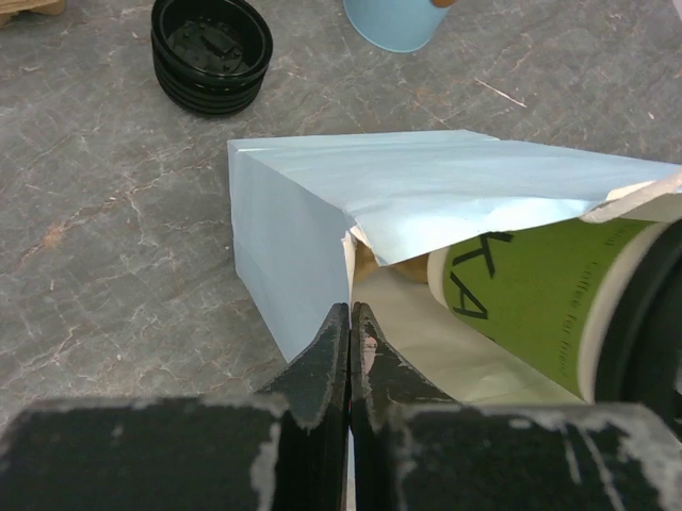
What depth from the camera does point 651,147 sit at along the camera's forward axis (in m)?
0.567

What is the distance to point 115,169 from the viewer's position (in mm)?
377

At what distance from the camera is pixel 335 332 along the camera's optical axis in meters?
0.115

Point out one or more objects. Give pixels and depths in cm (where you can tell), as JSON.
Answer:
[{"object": "cup", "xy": [537, 299], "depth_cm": 18.1}, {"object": "bag", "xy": [410, 181]}]

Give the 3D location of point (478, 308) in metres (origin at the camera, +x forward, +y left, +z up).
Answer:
(0.215, -0.065, -0.025)

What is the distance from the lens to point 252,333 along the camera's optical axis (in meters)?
0.377

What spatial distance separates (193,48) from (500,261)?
0.296 meters

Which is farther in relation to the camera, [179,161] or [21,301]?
[179,161]

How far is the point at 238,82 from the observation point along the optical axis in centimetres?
35.3

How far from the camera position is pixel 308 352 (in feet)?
0.332

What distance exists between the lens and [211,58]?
368 millimetres

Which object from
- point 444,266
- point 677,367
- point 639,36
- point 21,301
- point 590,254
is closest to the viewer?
point 677,367

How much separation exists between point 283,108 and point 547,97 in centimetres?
31.8

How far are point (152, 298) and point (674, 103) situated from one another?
685 mm

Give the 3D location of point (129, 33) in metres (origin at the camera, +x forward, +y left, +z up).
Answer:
(0.407, 0.185, 0.194)

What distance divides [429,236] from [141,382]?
11.71 inches

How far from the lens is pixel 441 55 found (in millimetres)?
503

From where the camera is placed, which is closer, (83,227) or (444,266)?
(444,266)
